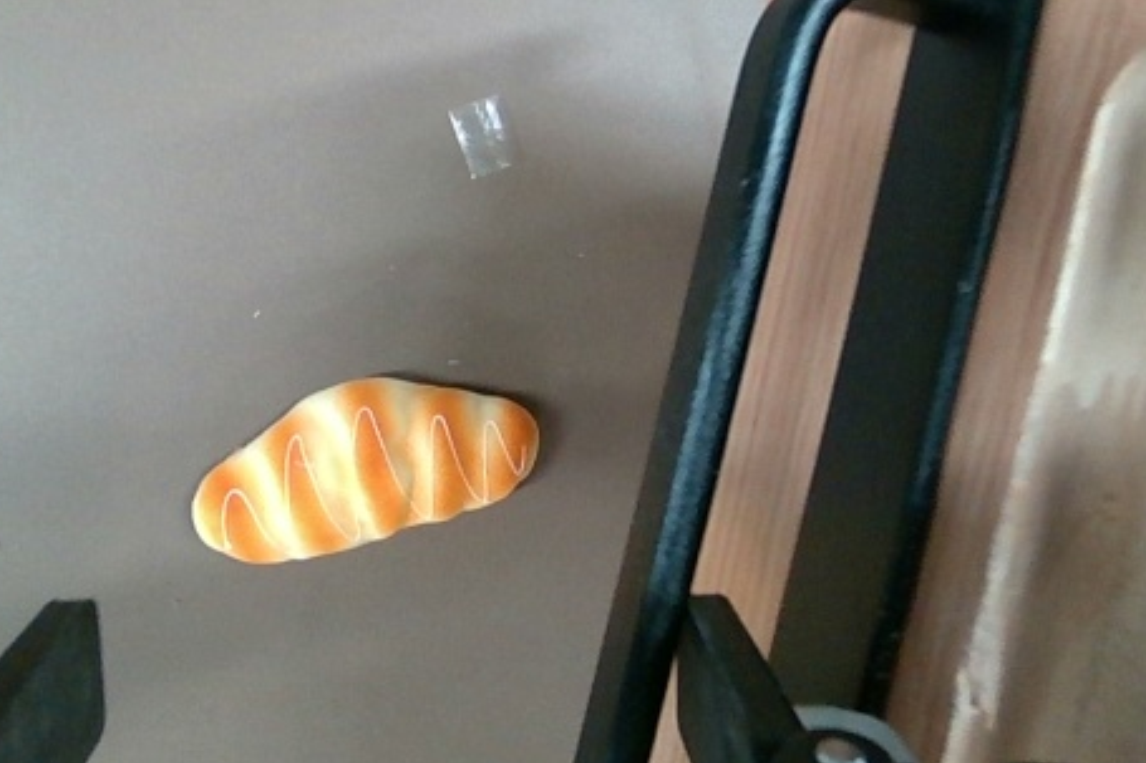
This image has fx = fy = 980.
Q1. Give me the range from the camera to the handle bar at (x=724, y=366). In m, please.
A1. 0.138 m

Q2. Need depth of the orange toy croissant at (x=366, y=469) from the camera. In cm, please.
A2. 36.0 cm

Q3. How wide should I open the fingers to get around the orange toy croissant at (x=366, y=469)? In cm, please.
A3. 6.0 cm

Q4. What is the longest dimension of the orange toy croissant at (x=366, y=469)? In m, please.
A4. 0.134 m

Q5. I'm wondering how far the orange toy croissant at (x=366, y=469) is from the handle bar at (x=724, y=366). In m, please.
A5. 0.241 m

